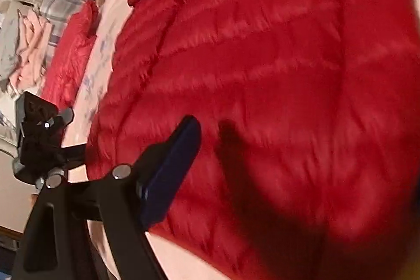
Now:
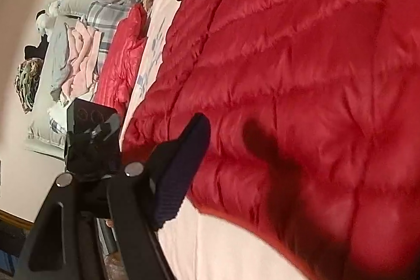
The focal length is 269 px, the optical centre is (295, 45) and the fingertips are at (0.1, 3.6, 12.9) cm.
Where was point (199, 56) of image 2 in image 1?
[147, 79]
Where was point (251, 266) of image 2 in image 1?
out of view
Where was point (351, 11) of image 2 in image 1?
[307, 73]
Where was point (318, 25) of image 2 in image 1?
[272, 80]
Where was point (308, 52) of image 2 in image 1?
[263, 108]
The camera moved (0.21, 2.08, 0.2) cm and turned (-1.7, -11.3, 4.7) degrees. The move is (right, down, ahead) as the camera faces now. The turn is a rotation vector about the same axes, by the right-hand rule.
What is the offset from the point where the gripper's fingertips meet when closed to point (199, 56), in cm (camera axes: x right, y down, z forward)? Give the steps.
In image 1: (147, 79)
Lens distortion: too large to triangulate
Depth ≈ 22.8 cm
Right of the camera ≈ -8.5 cm
Down from the camera ≈ 1.0 cm
Offset = (right, down, depth) - fingertips = (-8.5, 1.0, 22.8) - (0.1, 3.6, 12.9) = (-8.6, -2.6, 9.9) cm
Between the fingers? no
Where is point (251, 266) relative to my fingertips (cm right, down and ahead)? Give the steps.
In image 1: out of view, so can't triangulate
Depth ≈ 13.2 cm
Right of the camera ≈ -2.9 cm
Down from the camera ≈ 14.8 cm
Offset = (right, down, depth) - fingertips = (-2.9, 14.8, 13.2) - (0.1, 3.6, 12.9) = (-3.0, 11.2, 0.3) cm
Between the fingers? no
